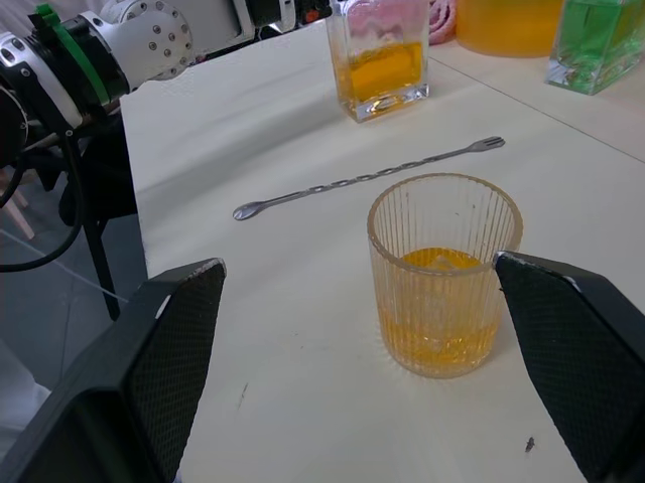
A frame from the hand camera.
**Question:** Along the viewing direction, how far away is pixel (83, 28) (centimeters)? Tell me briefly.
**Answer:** The range from the camera to pixel (83, 28) is 27.1 cm.

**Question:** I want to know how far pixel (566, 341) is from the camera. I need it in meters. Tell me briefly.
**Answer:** The camera sees pixel (566, 341) at a depth of 0.074 m.

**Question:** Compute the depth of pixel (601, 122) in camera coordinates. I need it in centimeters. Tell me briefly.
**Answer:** In this image, the depth of pixel (601, 122) is roughly 35.8 cm.

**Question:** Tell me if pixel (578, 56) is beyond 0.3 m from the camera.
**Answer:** Yes.

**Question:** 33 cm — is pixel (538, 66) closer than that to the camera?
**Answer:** No.

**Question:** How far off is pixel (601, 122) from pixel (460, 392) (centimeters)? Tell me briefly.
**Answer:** The direct distance between pixel (460, 392) and pixel (601, 122) works out to 29.7 cm.

